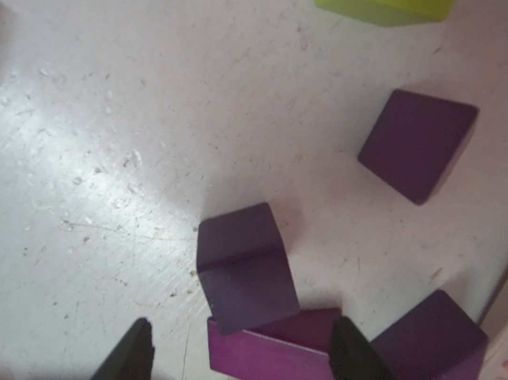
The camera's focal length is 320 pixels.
the purple wooden bar at pixel (268, 359) / the dark purple wooden cube at pixel (242, 266) distance: 6.2 cm
the dark purple wooden cube at pixel (242, 266) - width: 3.0 cm
the purple wooden bar at pixel (268, 359) vs the dark purple wooden cube at pixel (242, 266) closest: the dark purple wooden cube
